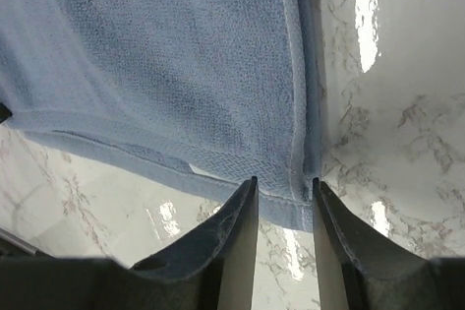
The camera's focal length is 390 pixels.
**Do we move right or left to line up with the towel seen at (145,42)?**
left

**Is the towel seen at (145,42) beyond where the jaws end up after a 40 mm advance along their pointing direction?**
yes

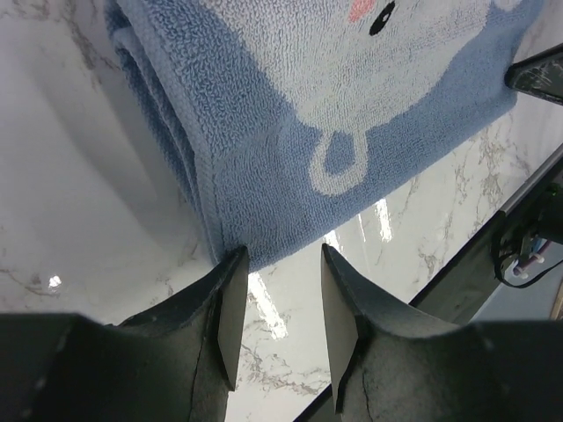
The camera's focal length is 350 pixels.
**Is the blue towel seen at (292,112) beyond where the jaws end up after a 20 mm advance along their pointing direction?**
yes

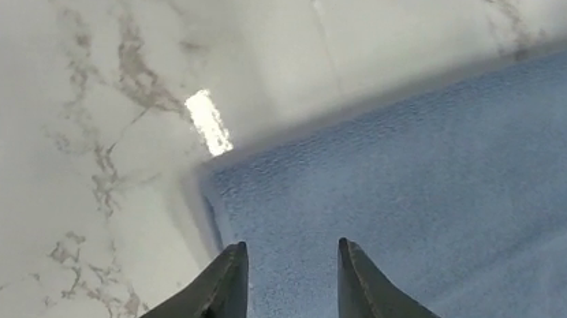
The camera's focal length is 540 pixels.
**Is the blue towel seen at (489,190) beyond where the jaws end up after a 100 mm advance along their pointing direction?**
no

